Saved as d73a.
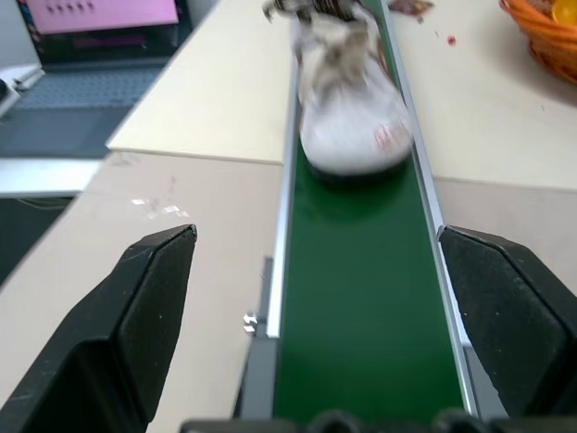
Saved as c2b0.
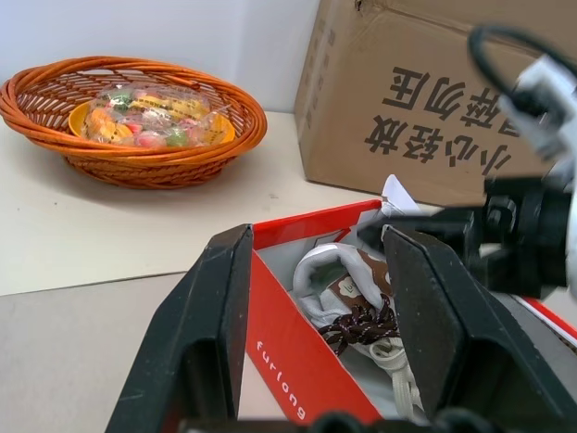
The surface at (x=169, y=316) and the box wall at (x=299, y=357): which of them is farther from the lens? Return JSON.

{"answer": "box wall at (x=299, y=357)"}

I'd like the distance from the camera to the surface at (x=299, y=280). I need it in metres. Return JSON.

{"answer_m": 0.271}

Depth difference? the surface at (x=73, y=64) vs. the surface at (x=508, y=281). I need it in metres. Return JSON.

{"answer_m": 0.255}

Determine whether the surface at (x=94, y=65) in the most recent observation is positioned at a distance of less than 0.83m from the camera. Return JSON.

{"answer": true}

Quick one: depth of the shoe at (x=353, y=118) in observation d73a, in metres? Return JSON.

{"answer_m": 0.200}

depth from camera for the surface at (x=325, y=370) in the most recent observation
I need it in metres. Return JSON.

{"answer_m": 0.192}

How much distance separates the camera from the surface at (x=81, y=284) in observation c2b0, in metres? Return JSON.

{"answer_m": 0.271}

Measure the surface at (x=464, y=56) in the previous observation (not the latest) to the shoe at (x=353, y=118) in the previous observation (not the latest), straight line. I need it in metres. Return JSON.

{"answer_m": 0.301}

